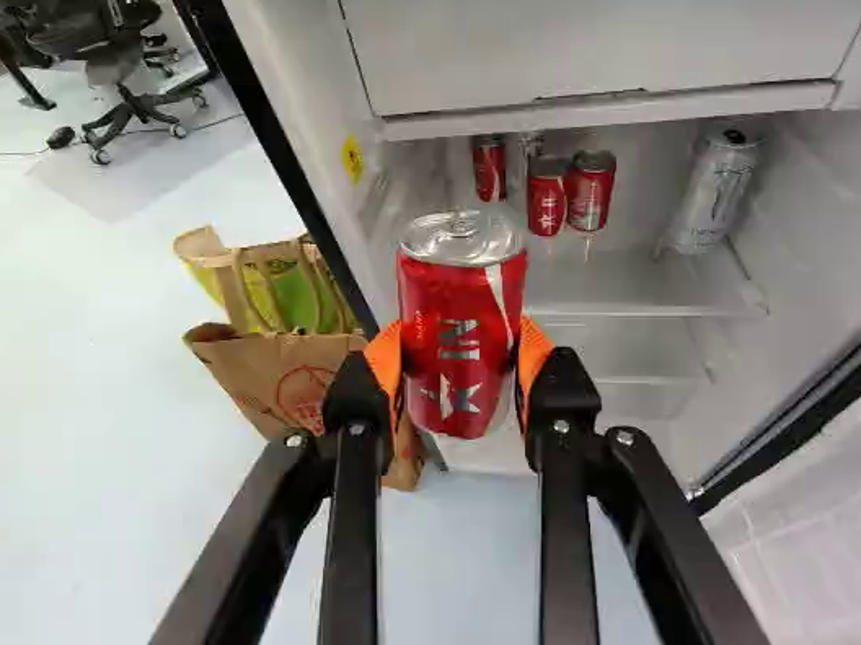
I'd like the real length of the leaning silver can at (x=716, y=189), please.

approx. 155 millimetres

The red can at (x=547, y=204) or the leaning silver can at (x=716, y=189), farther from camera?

the red can

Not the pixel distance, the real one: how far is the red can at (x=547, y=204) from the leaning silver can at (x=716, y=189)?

approx. 190 millimetres

